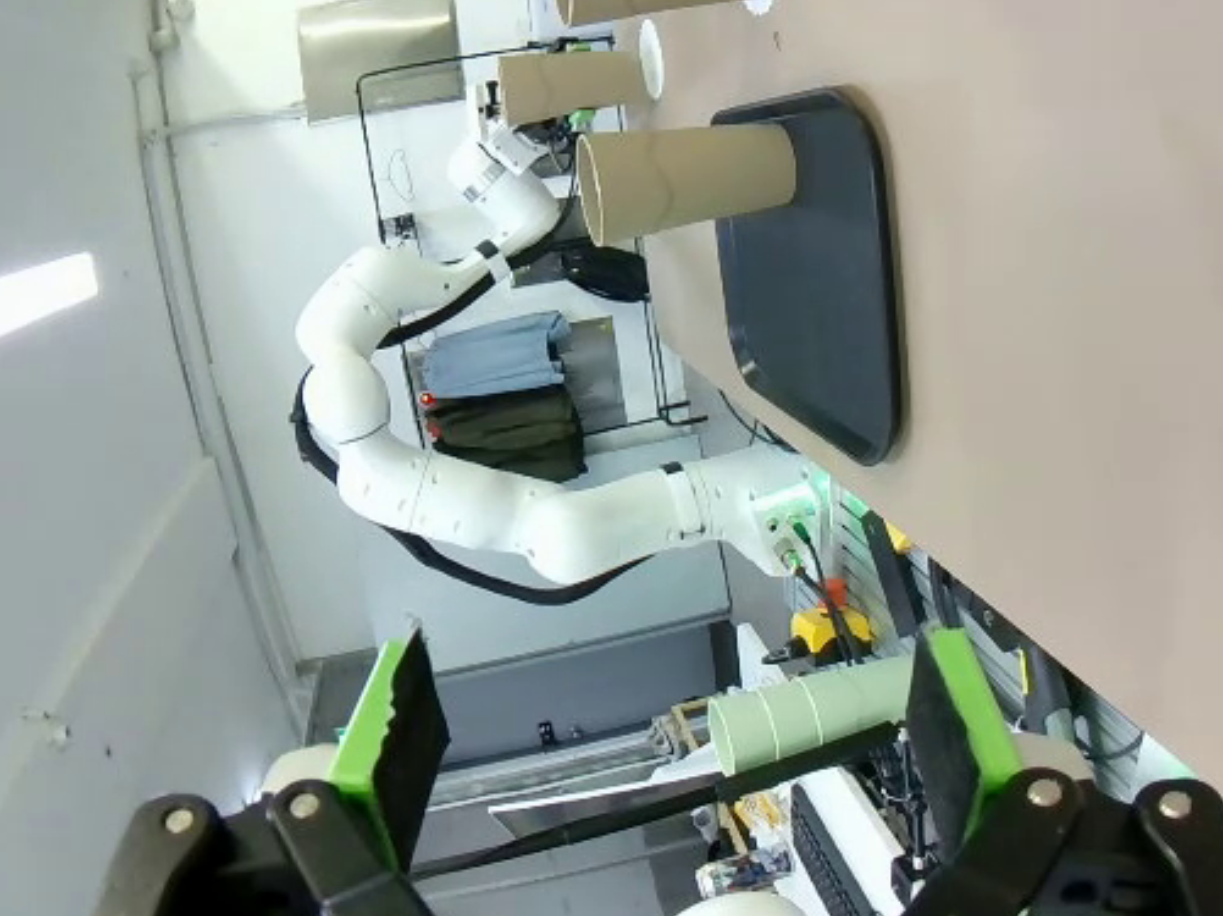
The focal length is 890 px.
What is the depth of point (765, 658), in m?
1.33
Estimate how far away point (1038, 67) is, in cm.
36.1
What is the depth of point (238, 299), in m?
3.93
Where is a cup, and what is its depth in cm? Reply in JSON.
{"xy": [648, 181], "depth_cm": 62.2}
